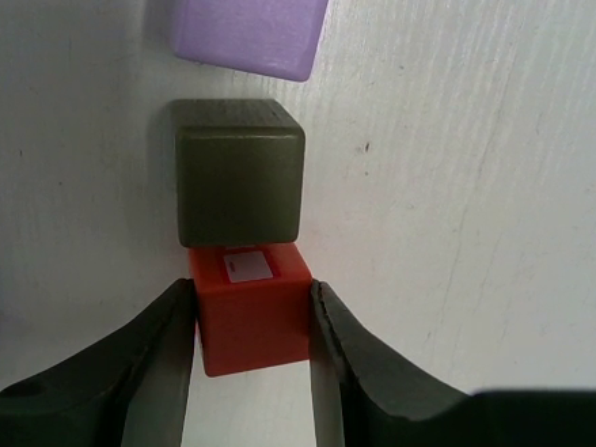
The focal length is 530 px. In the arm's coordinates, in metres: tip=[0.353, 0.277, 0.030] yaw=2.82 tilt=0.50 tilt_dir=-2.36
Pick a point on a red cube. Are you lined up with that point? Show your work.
Red cube: at (253, 287)
Going straight down, the gripper lands at: (253, 292)
Gap right in the picture ≈ -0.002 m
Gap up in the picture ≈ 0.009 m
Picture right, in the arm's axes = (cos(yaw), sin(yaw)) = (cos(2.82), sin(2.82)) = (-0.949, 0.316)
Picture up, in the arm's axes = (-sin(yaw), cos(yaw)) = (-0.316, -0.949)
Move = gap right * picture right + gap up * picture up = -0.002 * (-0.949, 0.316) + 0.009 * (-0.316, -0.949) = (-0.001, -0.009) m
Goal = tip + move = (0.353, 0.277) + (-0.001, -0.009) = (0.352, 0.268) m
Distance to move = sqrt((-0.001)^2 + (-0.009)^2) = 0.009 m
Lined up (within 0.02 m)? 0.009 < 0.02, so yes
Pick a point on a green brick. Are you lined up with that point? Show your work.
Green brick: at (240, 147)
Going straight down, the gripper lands at: (253, 292)
Gap right in the picture ≈ -0.005 m
Gap up in the picture ≈ 0.046 m
Picture right, in the arm's axes = (cos(yaw), sin(yaw)) = (cos(2.82), sin(2.82)) = (-0.949, 0.316)
Picture up, in the arm's axes = (-sin(yaw), cos(yaw)) = (-0.316, -0.949)
Move = gap right * picture right + gap up * picture up = -0.005 * (-0.949, 0.316) + 0.046 * (-0.316, -0.949) = (-0.010, -0.045) m
Goal = tip + move = (0.353, 0.277) + (-0.010, -0.045) = (0.343, 0.232) m
Distance to move = sqrt((-0.010)^2 + (-0.045)^2) = 0.046 m
Lined up (within 0.02 m)? 0.046 >= 0.02, so no
